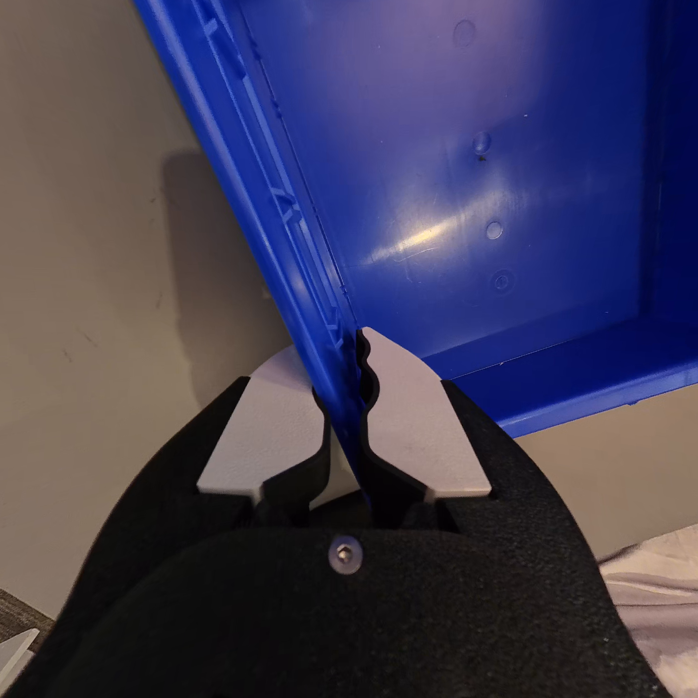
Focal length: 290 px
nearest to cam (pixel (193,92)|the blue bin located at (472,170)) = Pixel (193,92).
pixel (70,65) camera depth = 133 millimeters.
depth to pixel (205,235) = 163 millimeters.
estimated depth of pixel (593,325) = 190 millimeters.
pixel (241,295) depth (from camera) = 176 millimeters.
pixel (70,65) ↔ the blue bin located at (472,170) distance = 196 millimeters.
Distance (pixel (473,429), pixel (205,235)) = 165 millimeters.
